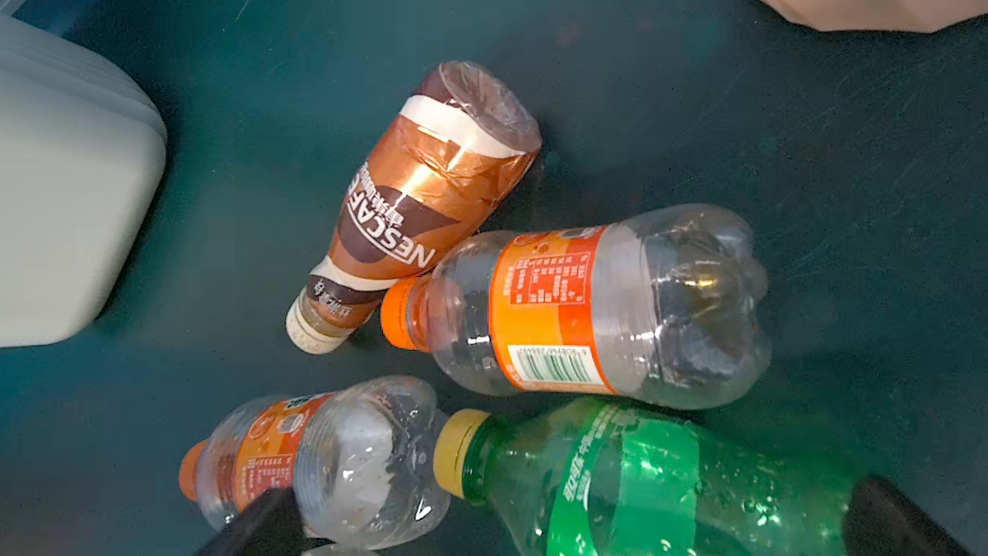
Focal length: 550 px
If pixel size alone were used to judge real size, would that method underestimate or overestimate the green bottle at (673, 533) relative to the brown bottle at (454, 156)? Overestimate.
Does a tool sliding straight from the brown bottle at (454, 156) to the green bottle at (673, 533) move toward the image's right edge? Yes.
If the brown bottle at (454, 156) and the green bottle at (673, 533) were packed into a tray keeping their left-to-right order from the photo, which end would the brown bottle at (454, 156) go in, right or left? Left.
